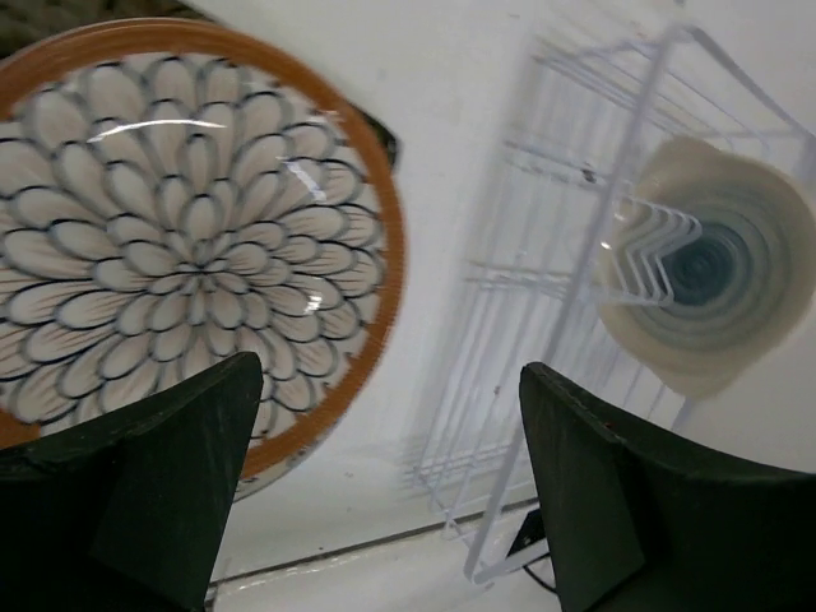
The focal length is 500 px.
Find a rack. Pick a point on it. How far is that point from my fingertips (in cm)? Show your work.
Where the fingertips would meet: pixel (387, 366), depth ≈ 14.9 cm
Rack: pixel (599, 105), depth ≈ 42.4 cm
Forward = object depth - fingertip depth = 42.4 - 14.9 = 27.5 cm
Right of the fingertips ≈ 17.0 cm
Down from the fingertips ≈ -19.2 cm
Straight-line distance = √(forward² + right² + down²) = √(27.5² + 17.0² + (-19.2)²) = 37.6 cm
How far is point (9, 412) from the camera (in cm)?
18.8
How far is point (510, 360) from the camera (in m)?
0.494
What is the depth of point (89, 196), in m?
0.201
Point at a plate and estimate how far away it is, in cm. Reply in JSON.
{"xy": [199, 211], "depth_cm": 23.1}
